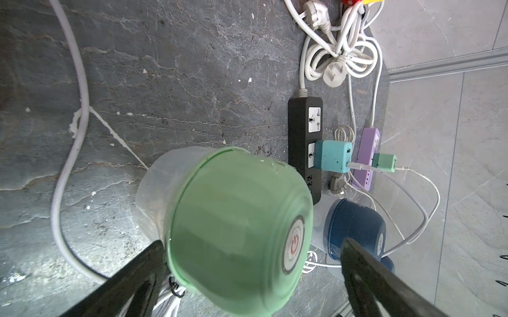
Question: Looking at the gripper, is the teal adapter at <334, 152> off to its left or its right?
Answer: right

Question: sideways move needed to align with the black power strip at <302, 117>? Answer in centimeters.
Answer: right: 7.0

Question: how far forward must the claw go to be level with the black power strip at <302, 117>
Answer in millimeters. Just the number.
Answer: 183

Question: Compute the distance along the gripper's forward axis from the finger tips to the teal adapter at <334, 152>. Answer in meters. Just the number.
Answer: 0.157

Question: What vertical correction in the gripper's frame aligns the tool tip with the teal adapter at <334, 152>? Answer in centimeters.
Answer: down: 2.4

